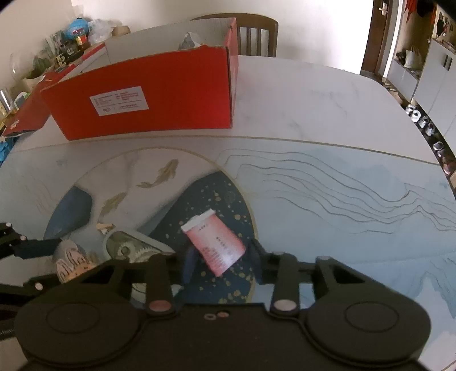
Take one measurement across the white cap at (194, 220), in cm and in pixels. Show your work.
True size ≈ 2.6 cm
Opposite edges: (181, 229), (212, 209)
Size in the image = √((212 - 181)² + (229 - 209)²) = 37 px
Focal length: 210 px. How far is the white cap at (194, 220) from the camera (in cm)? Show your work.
Depth = focal length · true size / size in the image = 210 · 2.6 / 37 = 14.8 cm
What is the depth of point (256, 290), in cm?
14.9
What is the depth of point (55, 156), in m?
0.267
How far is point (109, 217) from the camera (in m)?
0.195
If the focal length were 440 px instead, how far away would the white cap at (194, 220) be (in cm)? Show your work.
Depth = focal length · true size / size in the image = 440 · 2.6 / 37 = 30.9 cm
